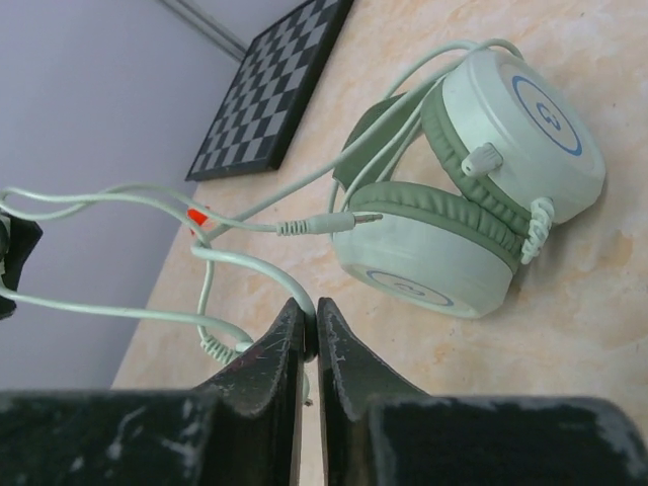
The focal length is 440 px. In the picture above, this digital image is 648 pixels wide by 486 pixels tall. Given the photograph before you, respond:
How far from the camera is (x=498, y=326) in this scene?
25.2cm

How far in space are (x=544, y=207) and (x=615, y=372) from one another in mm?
84

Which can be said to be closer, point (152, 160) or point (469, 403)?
point (469, 403)

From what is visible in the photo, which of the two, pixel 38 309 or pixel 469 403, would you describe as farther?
pixel 38 309

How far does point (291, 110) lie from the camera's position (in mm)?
565

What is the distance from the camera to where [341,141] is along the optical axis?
1.561ft

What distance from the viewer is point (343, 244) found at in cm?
24.1

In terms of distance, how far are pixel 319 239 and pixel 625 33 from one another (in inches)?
11.00

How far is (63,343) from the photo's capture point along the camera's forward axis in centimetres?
70.1

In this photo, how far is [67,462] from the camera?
31 millimetres

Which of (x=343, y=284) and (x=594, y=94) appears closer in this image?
(x=594, y=94)

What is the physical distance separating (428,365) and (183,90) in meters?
0.741

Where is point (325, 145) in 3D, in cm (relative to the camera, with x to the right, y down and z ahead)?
(0.2, -11.1, 49.7)

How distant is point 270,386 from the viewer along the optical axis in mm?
77

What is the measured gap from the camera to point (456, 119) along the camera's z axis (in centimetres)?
20.7

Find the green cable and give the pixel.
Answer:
(139, 192)

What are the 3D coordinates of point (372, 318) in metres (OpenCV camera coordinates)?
(0.036, 0.057, 0.330)

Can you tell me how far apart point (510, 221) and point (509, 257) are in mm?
18
